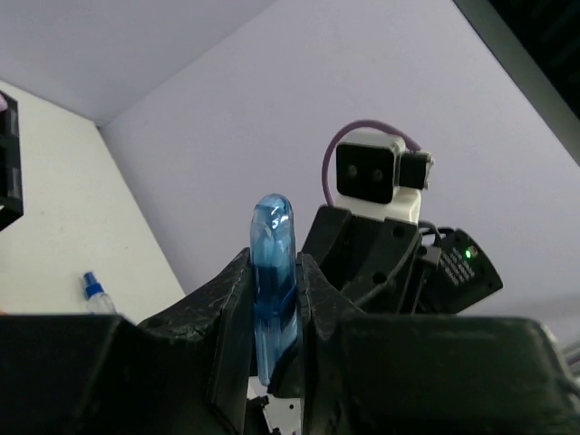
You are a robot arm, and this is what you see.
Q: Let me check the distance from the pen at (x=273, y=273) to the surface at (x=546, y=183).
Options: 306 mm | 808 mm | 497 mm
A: 808 mm
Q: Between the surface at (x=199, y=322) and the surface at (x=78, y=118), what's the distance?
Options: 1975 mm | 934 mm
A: 934 mm
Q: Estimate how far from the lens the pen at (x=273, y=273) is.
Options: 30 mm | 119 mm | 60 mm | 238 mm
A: 119 mm
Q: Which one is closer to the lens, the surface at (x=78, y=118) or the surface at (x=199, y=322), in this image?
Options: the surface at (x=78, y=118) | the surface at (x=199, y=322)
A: the surface at (x=199, y=322)
